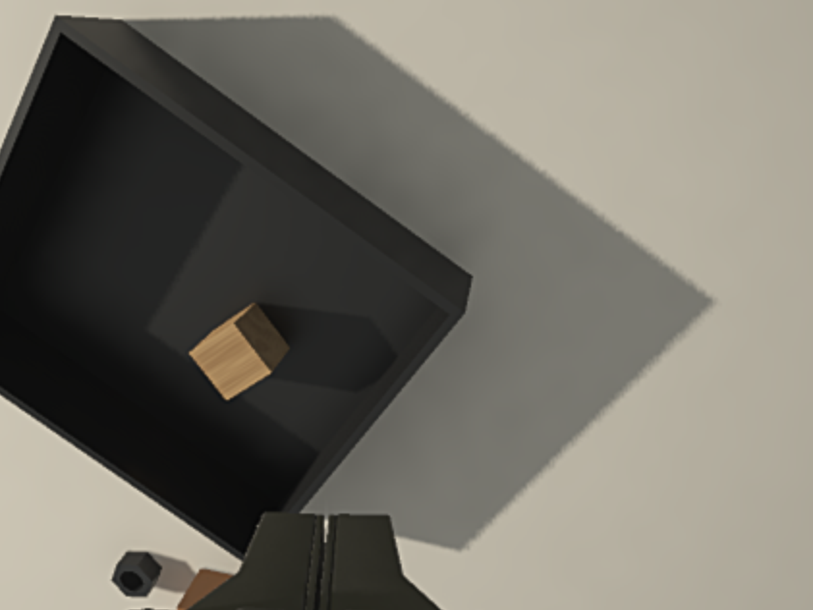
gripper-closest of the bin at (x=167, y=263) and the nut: the bin
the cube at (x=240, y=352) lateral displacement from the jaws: left: 6.4 cm
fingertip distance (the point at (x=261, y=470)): 30.3 cm
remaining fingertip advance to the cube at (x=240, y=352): 20.4 cm
